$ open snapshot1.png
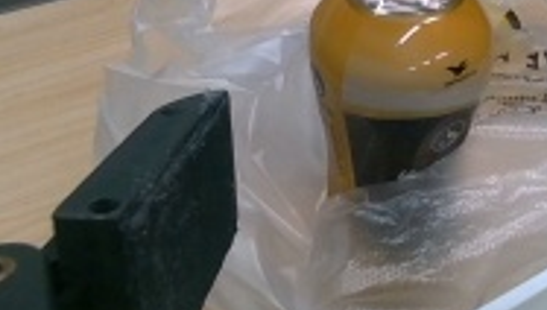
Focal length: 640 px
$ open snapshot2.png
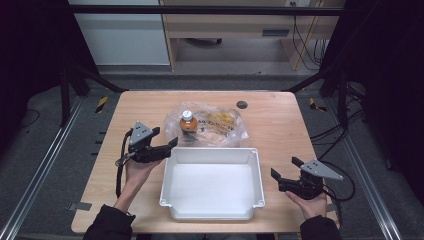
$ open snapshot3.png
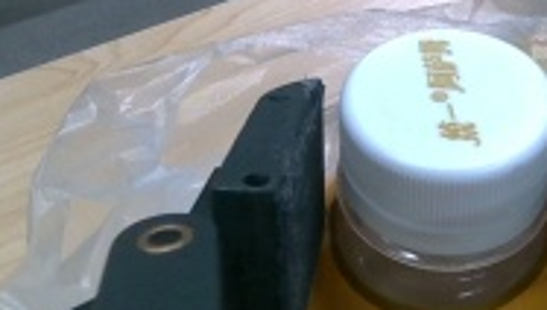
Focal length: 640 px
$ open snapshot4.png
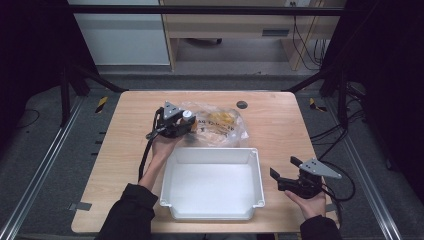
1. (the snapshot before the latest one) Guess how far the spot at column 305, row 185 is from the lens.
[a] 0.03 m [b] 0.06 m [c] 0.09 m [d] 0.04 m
[c]
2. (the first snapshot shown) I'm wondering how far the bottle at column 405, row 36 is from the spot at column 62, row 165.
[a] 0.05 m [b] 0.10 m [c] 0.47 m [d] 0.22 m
[d]
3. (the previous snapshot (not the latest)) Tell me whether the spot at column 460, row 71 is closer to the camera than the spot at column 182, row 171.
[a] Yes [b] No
[a]
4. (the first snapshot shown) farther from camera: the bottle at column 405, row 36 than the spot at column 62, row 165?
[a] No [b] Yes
[a]
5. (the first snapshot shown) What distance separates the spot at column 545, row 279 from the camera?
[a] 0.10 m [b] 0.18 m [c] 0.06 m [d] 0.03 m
[b]
